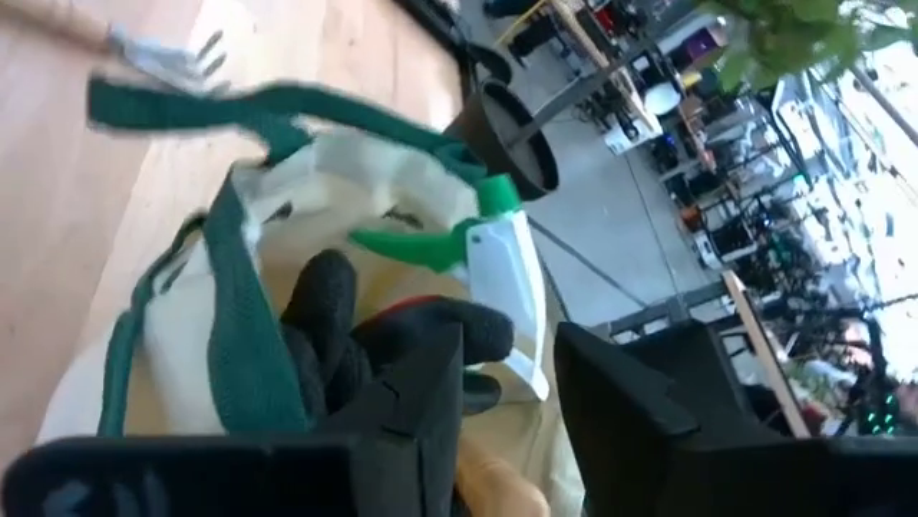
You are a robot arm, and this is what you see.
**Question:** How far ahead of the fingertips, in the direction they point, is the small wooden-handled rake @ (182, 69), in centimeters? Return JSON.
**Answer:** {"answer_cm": 22.3}

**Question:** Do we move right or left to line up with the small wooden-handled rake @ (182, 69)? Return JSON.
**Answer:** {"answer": "left"}

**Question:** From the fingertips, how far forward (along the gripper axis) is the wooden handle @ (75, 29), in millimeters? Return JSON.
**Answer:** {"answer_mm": 180}

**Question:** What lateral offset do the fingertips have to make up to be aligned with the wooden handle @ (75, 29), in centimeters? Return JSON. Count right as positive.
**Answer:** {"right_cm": -21.9}

